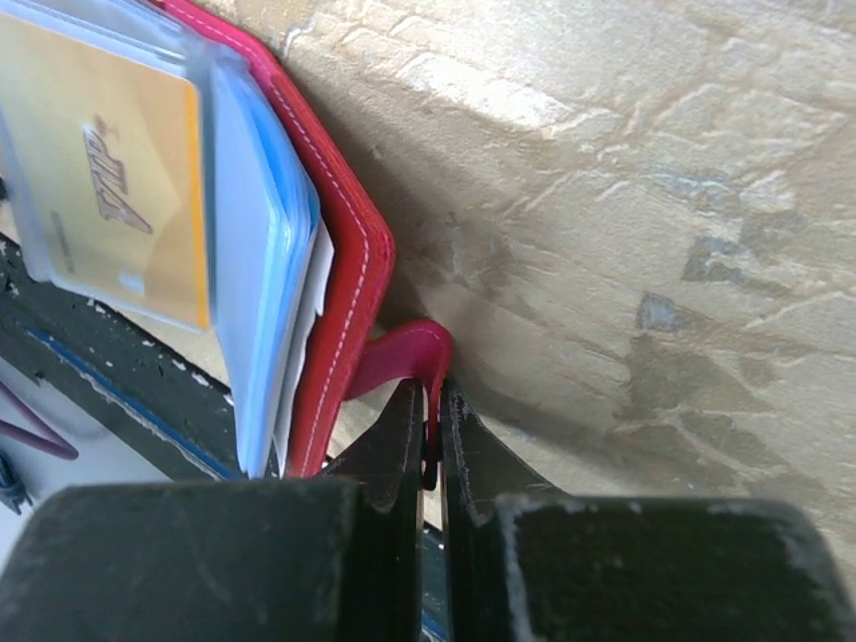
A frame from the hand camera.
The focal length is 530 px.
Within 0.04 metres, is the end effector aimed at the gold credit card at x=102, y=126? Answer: no
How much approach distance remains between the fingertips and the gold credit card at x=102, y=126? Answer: approx. 1.5 inches
